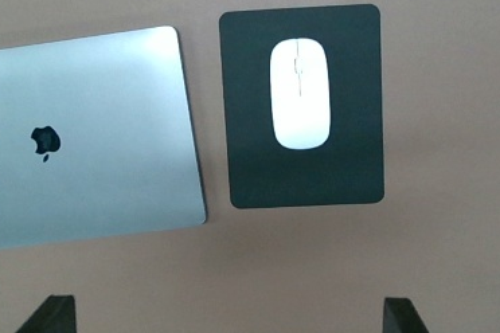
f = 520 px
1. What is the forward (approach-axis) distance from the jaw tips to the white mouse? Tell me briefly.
37.3 cm along the approach axis.
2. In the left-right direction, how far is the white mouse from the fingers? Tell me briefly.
Estimate: 4.7 cm to the right.
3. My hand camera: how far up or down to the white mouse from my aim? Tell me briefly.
Shift 8.0 cm up to line up.
